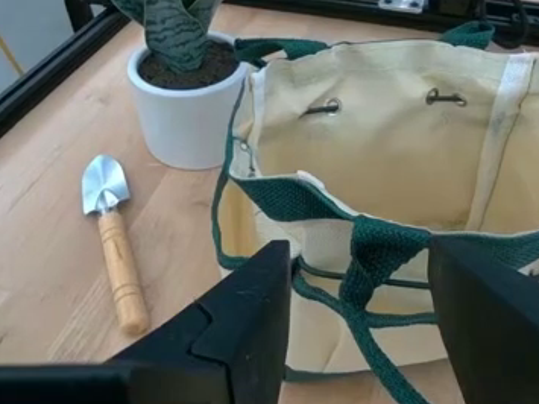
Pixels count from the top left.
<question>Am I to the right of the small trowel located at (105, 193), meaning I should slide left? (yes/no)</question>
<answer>Yes.</answer>
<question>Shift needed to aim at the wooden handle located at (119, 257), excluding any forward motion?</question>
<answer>13.5cm to the left; 10.7cm down.</answer>
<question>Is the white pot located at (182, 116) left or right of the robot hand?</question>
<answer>Left.</answer>
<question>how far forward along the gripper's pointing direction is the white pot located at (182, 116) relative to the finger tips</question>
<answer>24.7cm.</answer>
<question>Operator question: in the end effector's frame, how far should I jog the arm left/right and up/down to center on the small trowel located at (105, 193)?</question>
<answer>16.3cm to the left; 8.6cm down.</answer>
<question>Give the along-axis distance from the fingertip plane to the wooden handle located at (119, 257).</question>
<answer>18.1cm.</answer>
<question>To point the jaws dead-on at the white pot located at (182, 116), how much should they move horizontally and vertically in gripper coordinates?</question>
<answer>10.2cm to the left; 2.9cm down.</answer>
